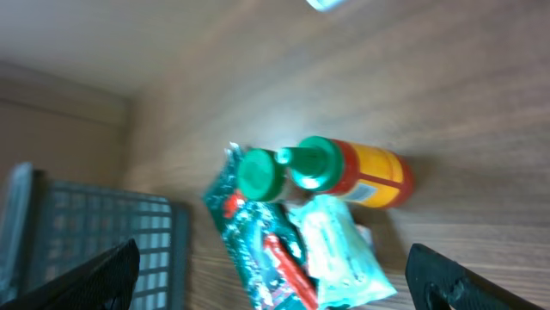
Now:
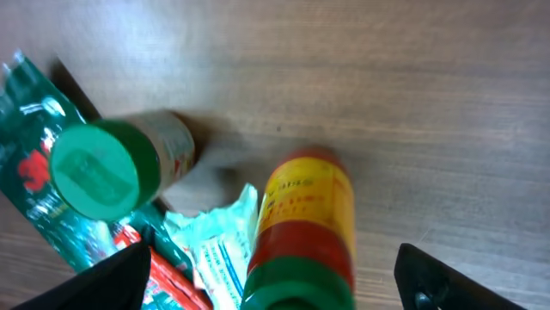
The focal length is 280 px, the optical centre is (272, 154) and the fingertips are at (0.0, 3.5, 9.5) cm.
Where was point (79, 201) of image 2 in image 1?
[246, 190]
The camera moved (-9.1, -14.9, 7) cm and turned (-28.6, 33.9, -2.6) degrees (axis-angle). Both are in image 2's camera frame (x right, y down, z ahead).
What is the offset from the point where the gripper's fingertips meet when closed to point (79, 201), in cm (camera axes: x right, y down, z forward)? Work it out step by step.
Same point in image 1: (246, 190)
Lens distortion: small
Corrected for the turn = (246, 190) rotated by (28.6, -33.9, 2.6) degrees = (30, 22)
Disparity in y = 22 - 201 = -179 px
Pixels from centre = 22 - 154 = -132 px
Depth = (focal length * move down - pixels from centre * move ahead) / disparity = (280 * (-14.9) - (-132) * 7) / (-179) = (-4172 - (-924)) / (-179) = -3248 / (-179) = 18.1 cm
Right of the camera ~ -12.6 cm
Down from the camera ~ 3.1 cm
From the fingertips = (right, down, depth) - fingertips = (-12.6, 3.1, 18.1) - (0.0, 3.5, 9.5) = (-12.6, -0.4, 8.6) cm
Would closing now pinch that exact spot? no
